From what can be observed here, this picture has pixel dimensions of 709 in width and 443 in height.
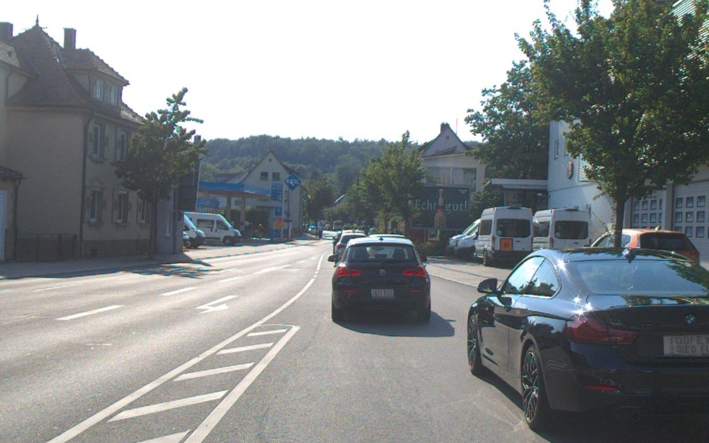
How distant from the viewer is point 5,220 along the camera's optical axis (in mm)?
34168

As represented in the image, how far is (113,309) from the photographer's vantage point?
57.1ft

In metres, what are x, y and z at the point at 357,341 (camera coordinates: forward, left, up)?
(12.69, -0.04, -1.63)

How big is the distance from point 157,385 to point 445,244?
48.6 metres

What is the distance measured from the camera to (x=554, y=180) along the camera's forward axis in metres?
51.5

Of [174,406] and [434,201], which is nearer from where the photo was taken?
[174,406]

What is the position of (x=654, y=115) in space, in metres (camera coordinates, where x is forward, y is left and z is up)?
(20.92, -7.13, 2.40)

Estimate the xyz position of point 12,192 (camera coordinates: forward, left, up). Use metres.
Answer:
(34.57, 13.09, 1.06)

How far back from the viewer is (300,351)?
1156cm

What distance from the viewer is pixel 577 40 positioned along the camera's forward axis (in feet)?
59.5

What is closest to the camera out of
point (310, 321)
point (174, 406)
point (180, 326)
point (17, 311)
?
point (174, 406)

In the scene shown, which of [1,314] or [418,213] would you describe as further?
[418,213]

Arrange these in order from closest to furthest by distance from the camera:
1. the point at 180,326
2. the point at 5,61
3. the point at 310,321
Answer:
the point at 180,326 < the point at 310,321 < the point at 5,61

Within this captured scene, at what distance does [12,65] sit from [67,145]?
4.17 metres

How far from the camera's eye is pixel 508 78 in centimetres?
5883

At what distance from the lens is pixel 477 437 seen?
670 centimetres

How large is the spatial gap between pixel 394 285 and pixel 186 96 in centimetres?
3006

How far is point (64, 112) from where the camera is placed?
1592 inches

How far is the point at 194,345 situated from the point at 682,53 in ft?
38.1

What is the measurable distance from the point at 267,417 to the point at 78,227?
35.3 m

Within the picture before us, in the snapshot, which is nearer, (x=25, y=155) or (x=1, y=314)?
(x=1, y=314)

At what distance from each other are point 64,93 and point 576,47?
29704 millimetres

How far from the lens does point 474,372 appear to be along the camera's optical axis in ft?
32.3
